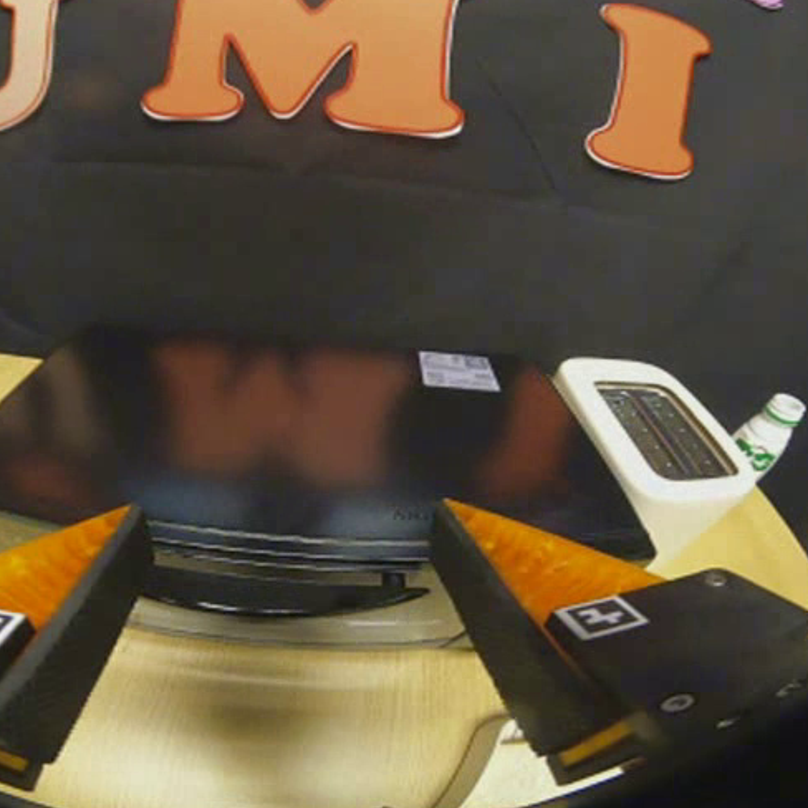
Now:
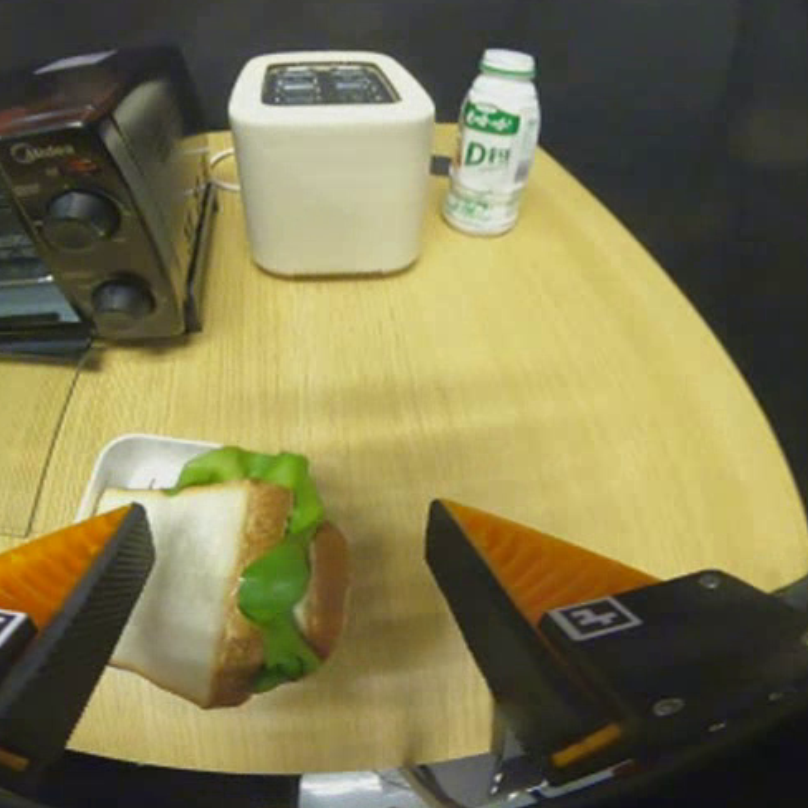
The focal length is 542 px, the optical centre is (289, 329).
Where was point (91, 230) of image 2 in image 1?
hidden
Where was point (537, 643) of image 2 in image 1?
on the gripper
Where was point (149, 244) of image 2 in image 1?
hidden
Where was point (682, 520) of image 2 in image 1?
out of view
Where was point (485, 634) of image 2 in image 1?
on the gripper
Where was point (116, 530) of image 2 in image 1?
on the gripper
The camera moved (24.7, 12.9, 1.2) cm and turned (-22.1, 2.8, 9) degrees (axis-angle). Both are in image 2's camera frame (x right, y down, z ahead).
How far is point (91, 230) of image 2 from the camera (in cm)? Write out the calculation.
Same point in image 1: hidden, so can't triangulate
Depth by eye ≈ 22.7 cm
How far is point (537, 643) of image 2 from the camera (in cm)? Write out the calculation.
Same point in image 1: it moves with the camera, so can't triangulate
Depth by eye ≈ 6.9 cm
